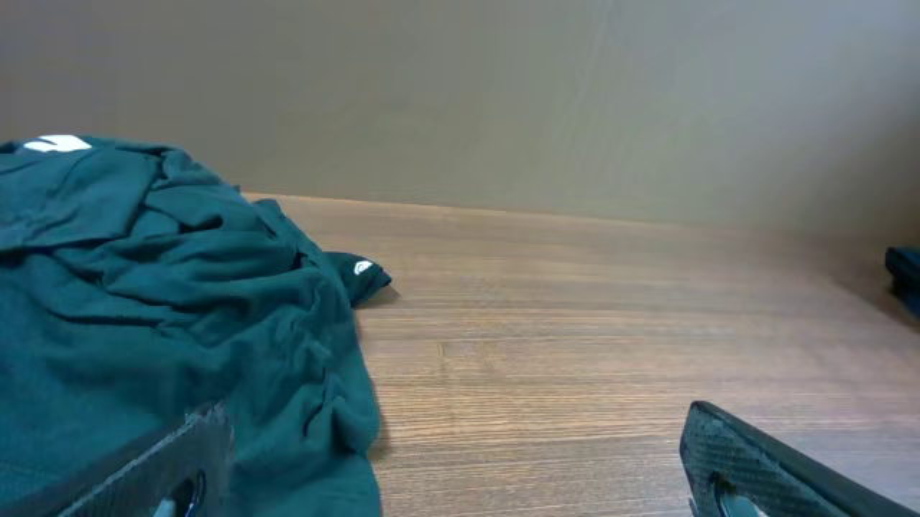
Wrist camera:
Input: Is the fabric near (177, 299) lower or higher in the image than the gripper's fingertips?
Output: Higher.
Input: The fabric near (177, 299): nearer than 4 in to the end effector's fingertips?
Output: No.
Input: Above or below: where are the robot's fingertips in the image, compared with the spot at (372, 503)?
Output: Above.
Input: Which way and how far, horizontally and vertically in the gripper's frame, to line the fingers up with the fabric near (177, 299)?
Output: Left: 6.8 in, down: 2.9 in.
